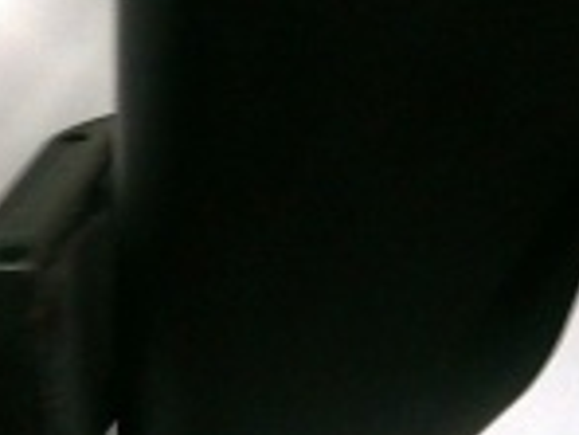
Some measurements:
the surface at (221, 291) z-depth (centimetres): 8
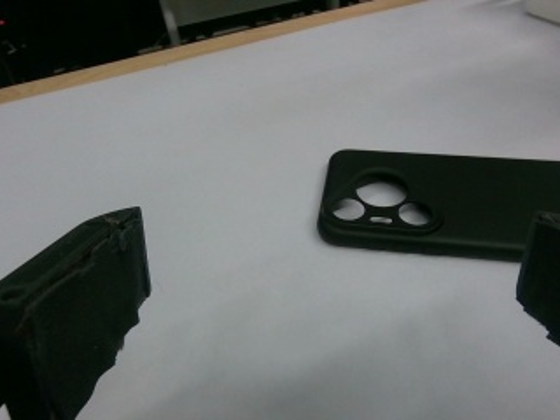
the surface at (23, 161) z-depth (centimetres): 29
